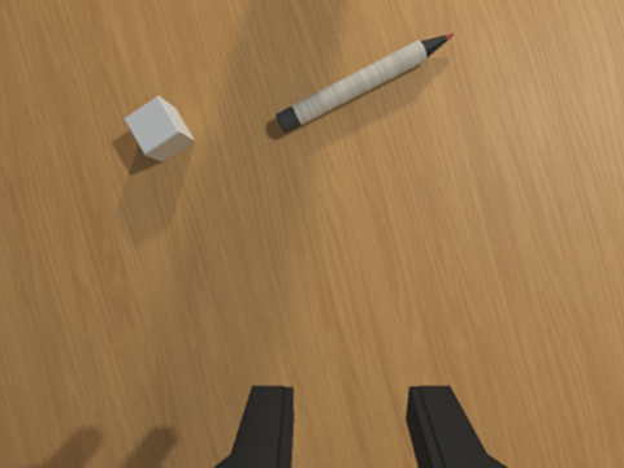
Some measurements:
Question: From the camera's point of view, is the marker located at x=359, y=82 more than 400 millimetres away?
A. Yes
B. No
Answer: B.

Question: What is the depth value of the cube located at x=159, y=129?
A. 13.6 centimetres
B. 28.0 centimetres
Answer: B.

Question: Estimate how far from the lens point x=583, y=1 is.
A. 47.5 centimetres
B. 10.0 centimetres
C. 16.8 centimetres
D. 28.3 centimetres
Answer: D.

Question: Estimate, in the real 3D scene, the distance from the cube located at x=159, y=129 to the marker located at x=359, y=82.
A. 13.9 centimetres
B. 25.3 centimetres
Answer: A.

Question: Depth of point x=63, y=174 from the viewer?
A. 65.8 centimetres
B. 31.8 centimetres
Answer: B.

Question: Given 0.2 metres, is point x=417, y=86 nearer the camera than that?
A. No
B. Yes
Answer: A.

